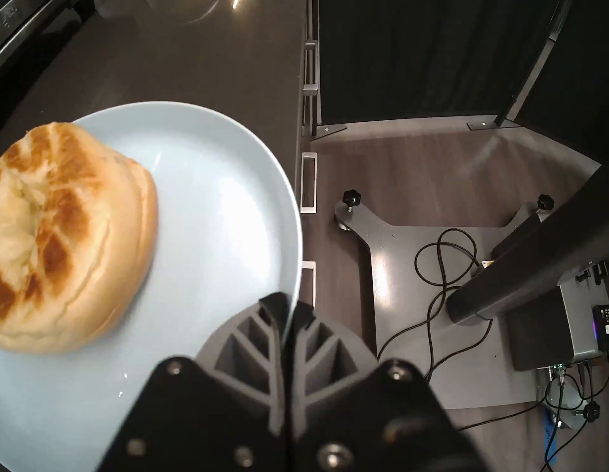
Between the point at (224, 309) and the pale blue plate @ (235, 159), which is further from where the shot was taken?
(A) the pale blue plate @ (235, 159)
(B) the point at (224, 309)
A
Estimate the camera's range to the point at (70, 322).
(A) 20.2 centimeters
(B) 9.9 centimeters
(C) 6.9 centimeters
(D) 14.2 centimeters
B
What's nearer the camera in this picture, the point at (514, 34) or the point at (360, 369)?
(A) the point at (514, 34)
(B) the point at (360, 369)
B
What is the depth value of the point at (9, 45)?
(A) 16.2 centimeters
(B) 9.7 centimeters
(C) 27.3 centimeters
A
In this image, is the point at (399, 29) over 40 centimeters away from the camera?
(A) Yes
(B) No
A
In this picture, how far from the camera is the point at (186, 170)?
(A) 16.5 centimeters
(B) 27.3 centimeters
A
